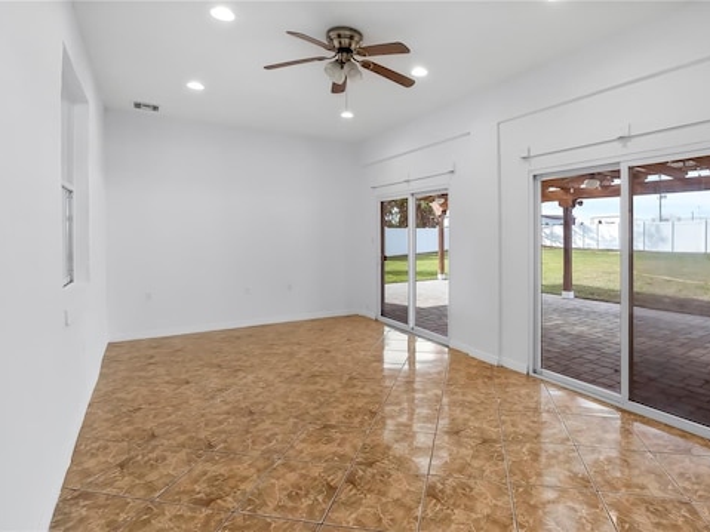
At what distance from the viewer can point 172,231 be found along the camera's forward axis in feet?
20.9

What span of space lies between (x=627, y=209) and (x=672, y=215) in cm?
32

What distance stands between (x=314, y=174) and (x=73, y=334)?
4.84 meters

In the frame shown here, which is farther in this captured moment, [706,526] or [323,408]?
[323,408]

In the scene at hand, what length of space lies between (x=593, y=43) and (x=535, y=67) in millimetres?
604

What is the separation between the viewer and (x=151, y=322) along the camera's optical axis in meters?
6.28

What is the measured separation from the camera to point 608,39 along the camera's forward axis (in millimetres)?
3346

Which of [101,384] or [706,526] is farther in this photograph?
[101,384]

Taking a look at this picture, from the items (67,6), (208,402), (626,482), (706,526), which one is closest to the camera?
(706,526)

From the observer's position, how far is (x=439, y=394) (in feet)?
12.4

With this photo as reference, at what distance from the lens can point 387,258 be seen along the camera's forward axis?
23.1ft

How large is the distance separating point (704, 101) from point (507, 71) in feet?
6.09

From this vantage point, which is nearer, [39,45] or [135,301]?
[39,45]

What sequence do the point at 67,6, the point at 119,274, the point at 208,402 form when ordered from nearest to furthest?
the point at 67,6
the point at 208,402
the point at 119,274

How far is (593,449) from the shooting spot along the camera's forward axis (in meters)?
2.70

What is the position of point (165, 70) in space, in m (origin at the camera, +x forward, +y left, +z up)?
(4.45, 1.90, 1.98)

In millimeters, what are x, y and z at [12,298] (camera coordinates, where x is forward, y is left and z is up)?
(1727, 1289, -124)

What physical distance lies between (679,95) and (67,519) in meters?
4.66

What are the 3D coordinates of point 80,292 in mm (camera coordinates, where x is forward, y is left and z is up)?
(3597, 2179, -214)

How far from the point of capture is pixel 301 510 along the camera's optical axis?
226 cm

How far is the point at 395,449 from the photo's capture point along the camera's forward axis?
2.84 metres

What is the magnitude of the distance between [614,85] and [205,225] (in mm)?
5537

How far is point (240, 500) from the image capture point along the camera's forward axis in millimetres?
2375
